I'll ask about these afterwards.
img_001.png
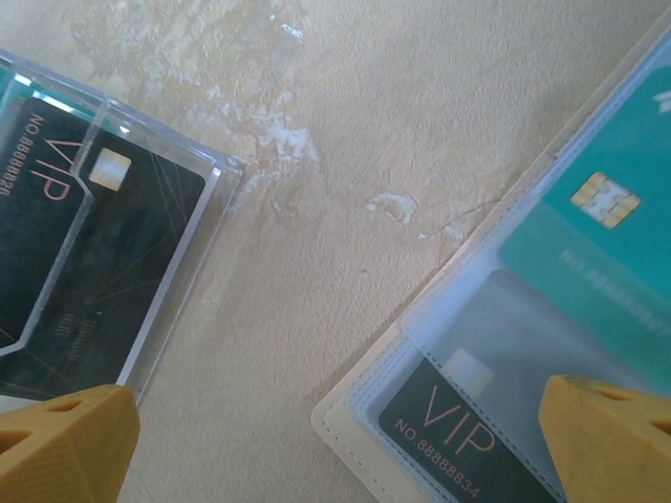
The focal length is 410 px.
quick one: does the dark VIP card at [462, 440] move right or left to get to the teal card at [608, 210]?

right

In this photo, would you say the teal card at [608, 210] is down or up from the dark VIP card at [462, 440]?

up

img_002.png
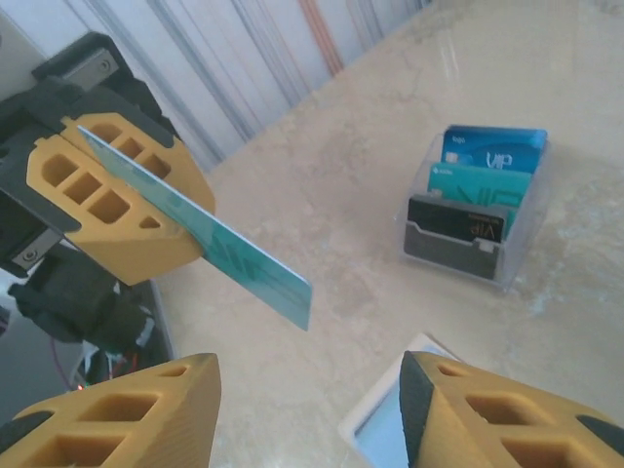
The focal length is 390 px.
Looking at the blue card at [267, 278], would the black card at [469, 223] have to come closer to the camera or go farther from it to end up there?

closer

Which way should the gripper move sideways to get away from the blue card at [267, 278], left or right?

right

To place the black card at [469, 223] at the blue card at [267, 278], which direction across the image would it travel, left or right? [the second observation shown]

left

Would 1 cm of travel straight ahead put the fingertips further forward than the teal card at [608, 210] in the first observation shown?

no

